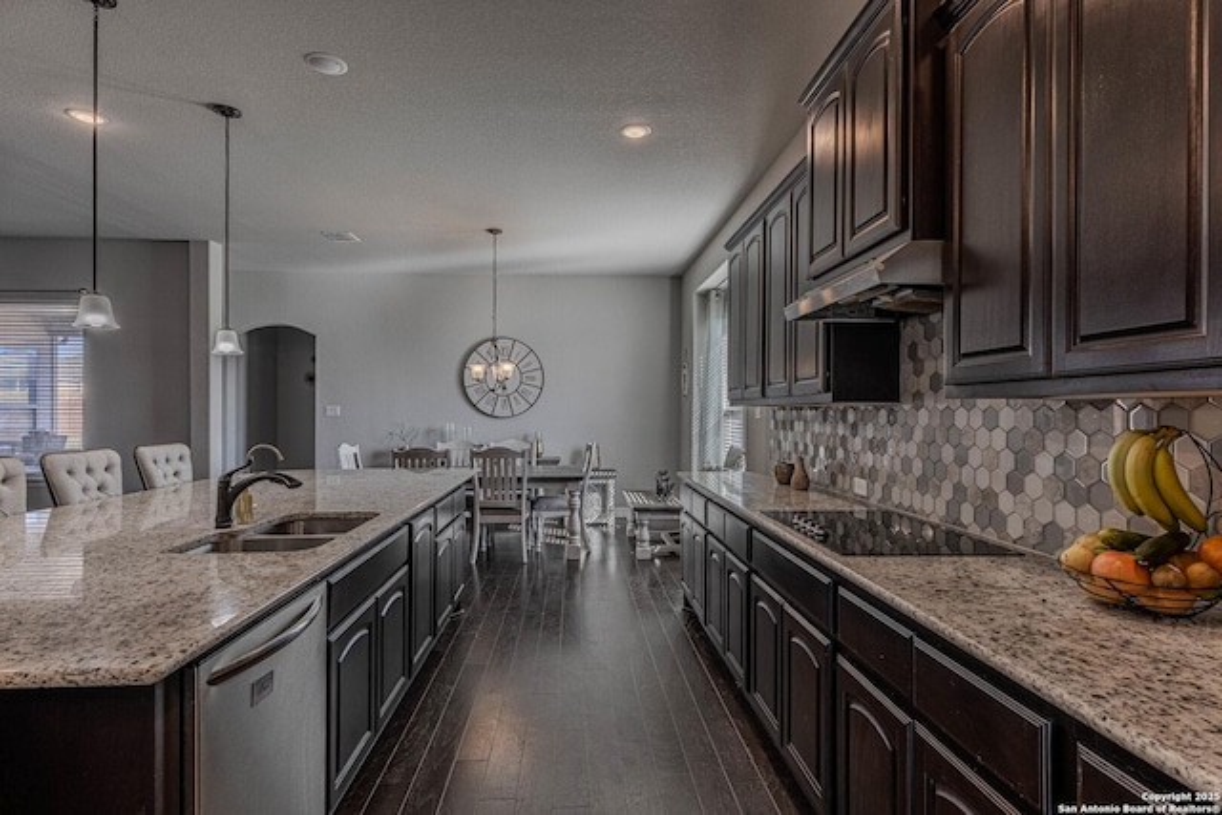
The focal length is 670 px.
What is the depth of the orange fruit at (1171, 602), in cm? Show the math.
Opposite edges: (1138, 601), (1204, 604)
Real size: about 11.9 cm
Size in the image = sqrt((1204 - 1138)^2 + (604 - 601)^2) = 66 px
Depth = focal length * real size / size in the image = 670 * 11.9 / 66 = 120.8 cm
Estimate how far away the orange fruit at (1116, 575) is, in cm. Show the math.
Opposite edges: (1090, 563), (1150, 581)
Real size: about 11.7 cm
Size in the image = sqrt((1150 - 1090)^2 + (581 - 563)^2) = 63 px
Depth = focal length * real size / size in the image = 670 * 11.7 / 63 = 124.4 cm
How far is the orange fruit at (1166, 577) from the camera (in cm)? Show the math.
Opposite edges: (1150, 577), (1186, 577)
Real size: about 6.6 cm
Size in the image = 1186 - 1150 = 36 px
Depth = focal length * real size / size in the image = 670 * 6.6 / 36 = 122.8 cm
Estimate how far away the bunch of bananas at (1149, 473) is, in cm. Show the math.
Opposite edges: (1166, 426), (1166, 530)
Real size: about 20.1 cm
Size in the image = 530 - 426 = 104 px
Depth = focal length * real size / size in the image = 670 * 20.1 / 104 = 129.5 cm
